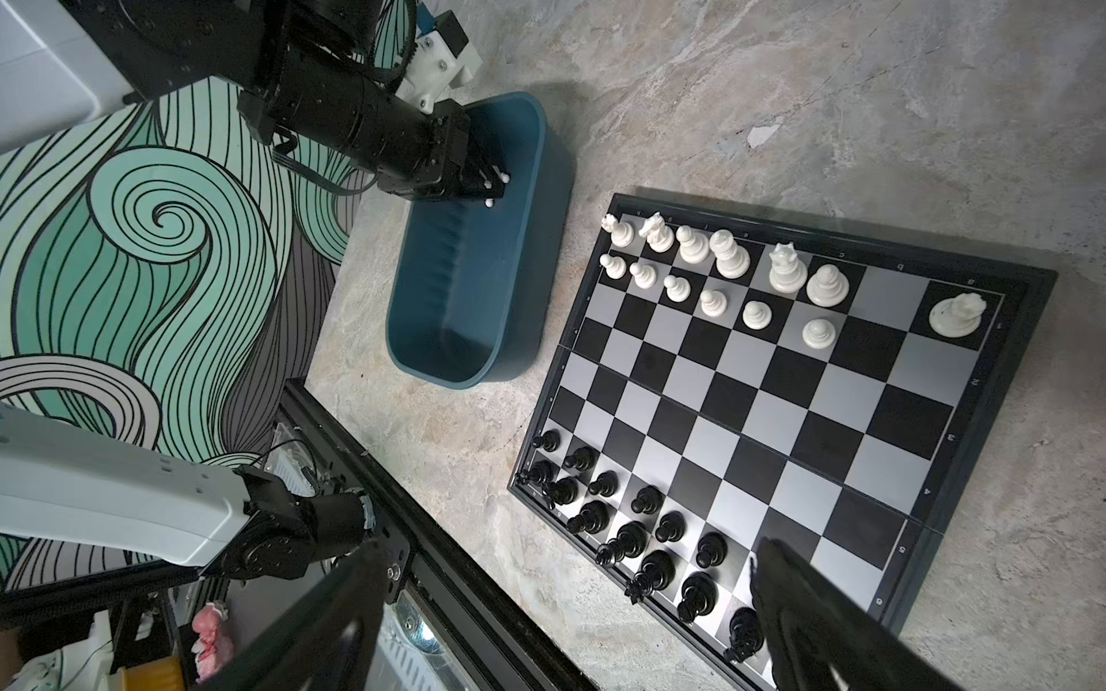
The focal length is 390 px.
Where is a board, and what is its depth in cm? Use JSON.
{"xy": [779, 390], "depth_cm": 23.1}
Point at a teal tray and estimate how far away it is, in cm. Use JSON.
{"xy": [468, 335], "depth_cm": 41.5}
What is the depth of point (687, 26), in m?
0.33
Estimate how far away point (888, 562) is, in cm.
19.4
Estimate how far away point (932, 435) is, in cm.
19.2
